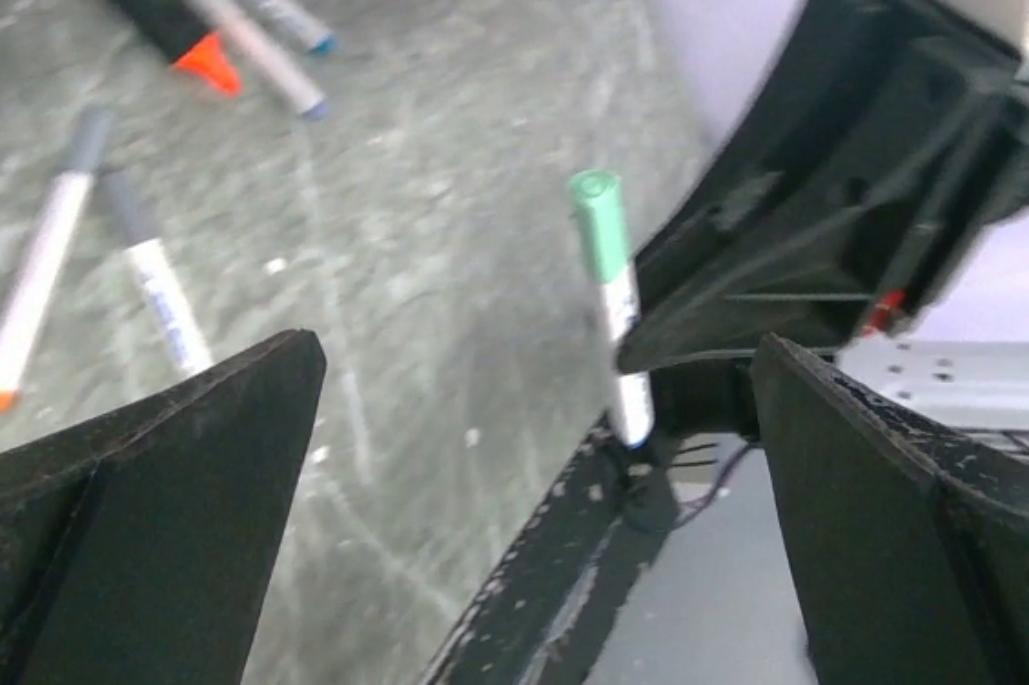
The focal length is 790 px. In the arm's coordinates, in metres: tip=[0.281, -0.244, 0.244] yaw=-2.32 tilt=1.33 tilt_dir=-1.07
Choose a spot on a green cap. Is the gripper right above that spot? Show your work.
Green cap: at (592, 186)
Going straight down, the gripper lands at: (51, 408)
Offset right in the image: about 0.032 m
Offset up in the image: about 0.045 m
Image right, in the arm's axes = (cos(yaw), sin(yaw)) = (cos(-2.32), sin(-2.32)) = (-0.681, -0.732)
Image up, in the arm's axes = (-sin(yaw), cos(yaw)) = (0.732, -0.681)
Move = offset right * image right + offset up * image up = 0.032 * (-0.681, -0.732) + 0.045 * (0.732, -0.681) = (0.011, -0.054) m
Goal = tip + move = (0.281, -0.244) + (0.011, -0.054) = (0.292, -0.298) m
Distance to move = sqrt(0.011^2 + (-0.054)^2) = 0.055 m
Lined up (within 0.02 m)? 0.055 >= 0.02, so no
